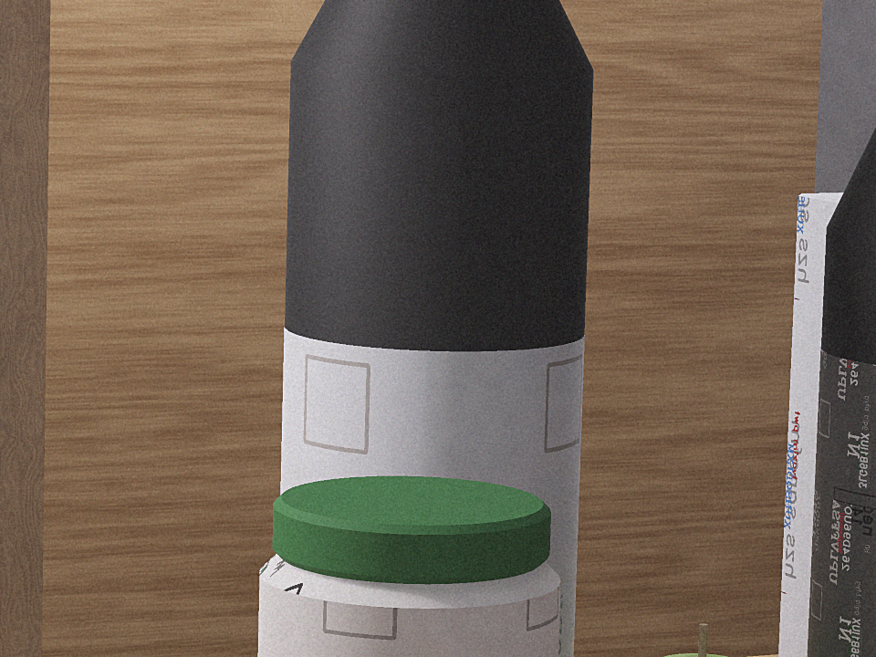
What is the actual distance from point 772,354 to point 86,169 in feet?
1.88

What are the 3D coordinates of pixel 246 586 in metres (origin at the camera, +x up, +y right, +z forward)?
(-0.187, -0.139, 2.530)

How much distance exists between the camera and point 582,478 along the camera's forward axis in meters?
2.63

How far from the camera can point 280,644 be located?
88.6 cm

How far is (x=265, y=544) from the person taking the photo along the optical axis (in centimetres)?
253.2

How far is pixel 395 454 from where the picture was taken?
98.6 cm

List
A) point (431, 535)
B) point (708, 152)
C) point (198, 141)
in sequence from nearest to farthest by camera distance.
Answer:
point (431, 535) → point (198, 141) → point (708, 152)

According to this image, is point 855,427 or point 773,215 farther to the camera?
point 773,215

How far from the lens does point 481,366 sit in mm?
983

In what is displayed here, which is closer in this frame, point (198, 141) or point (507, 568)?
point (507, 568)

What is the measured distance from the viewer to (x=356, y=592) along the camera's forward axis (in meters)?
0.87

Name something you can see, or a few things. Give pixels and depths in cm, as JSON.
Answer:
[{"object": "jar", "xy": [409, 571], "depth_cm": 86.9}]

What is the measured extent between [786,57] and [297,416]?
1686 mm

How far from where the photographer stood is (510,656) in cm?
87.8

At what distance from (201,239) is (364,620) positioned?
1.62 meters

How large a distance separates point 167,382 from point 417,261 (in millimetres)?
1519

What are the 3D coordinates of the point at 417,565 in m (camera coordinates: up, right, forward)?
(-0.059, -0.005, 0.868)

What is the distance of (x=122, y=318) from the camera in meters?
2.46
